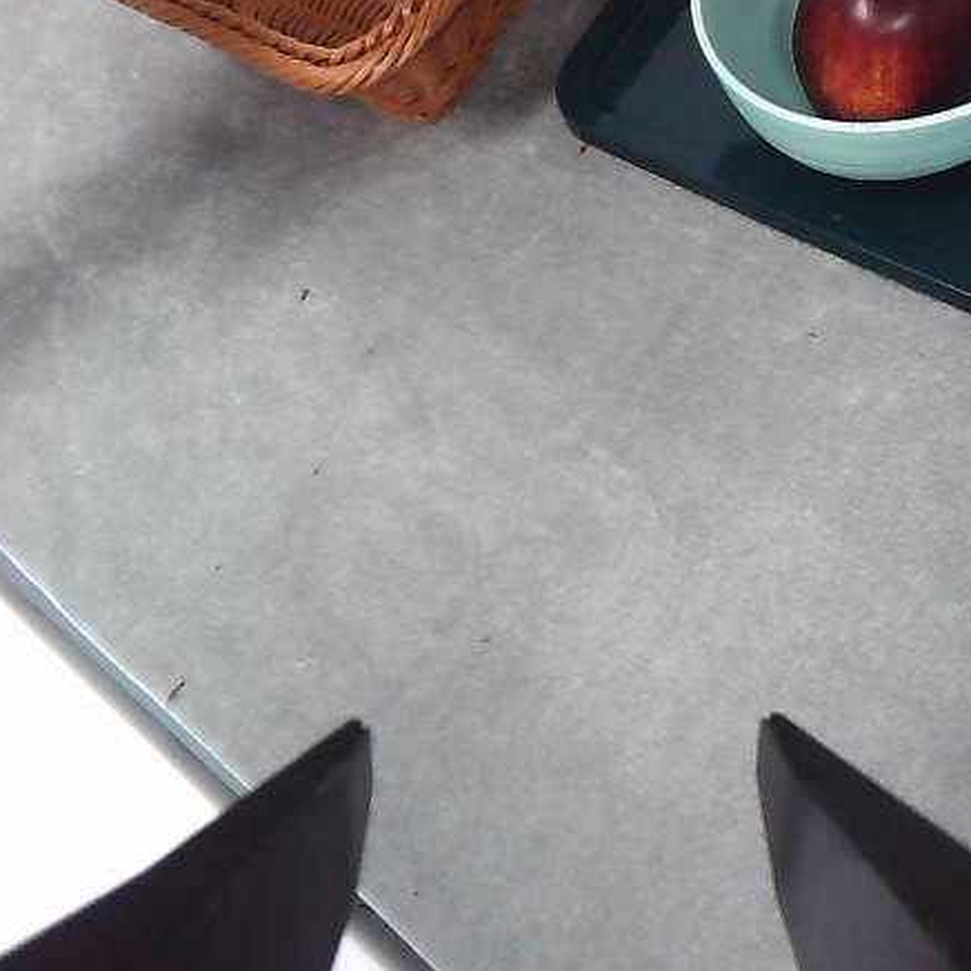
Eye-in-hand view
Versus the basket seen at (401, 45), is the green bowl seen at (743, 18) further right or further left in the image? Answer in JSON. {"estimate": "right"}
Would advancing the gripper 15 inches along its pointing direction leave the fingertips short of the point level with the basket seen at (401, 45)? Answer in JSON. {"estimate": false}
